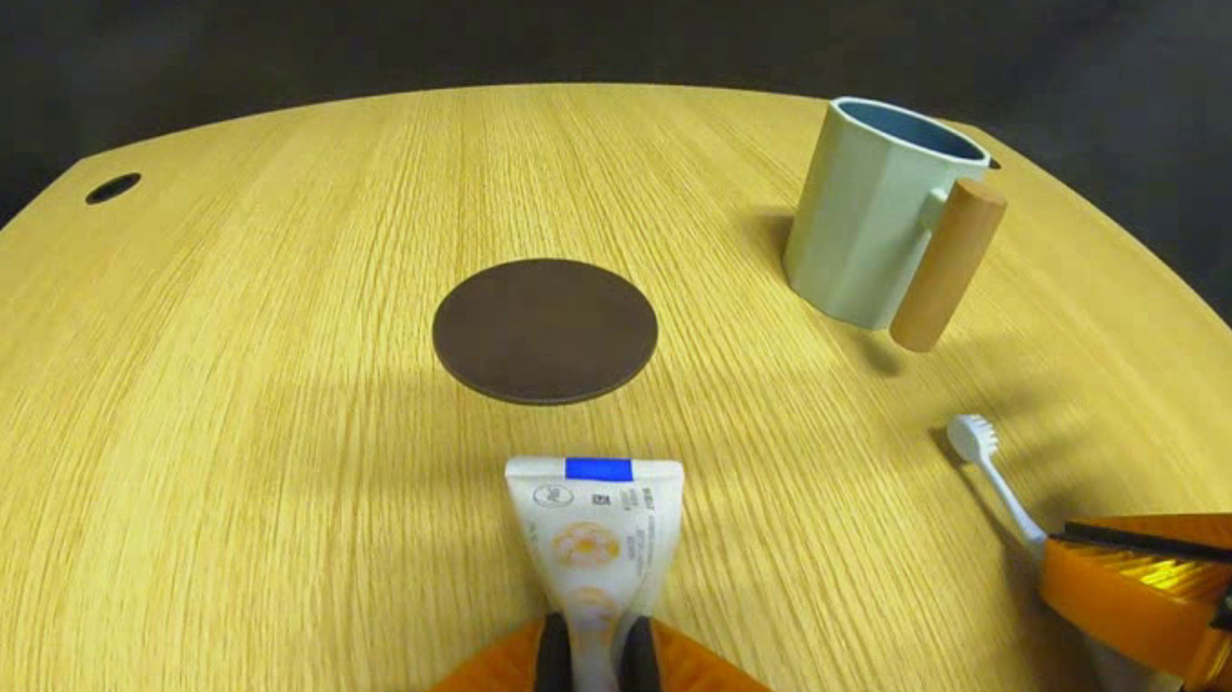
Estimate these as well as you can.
If the cup were pushed sideways toward the image's nearest edge, would it go left or right?
=> Right
Which vertical edge of the picture, right or left, is nearest to the cup?
=> Right
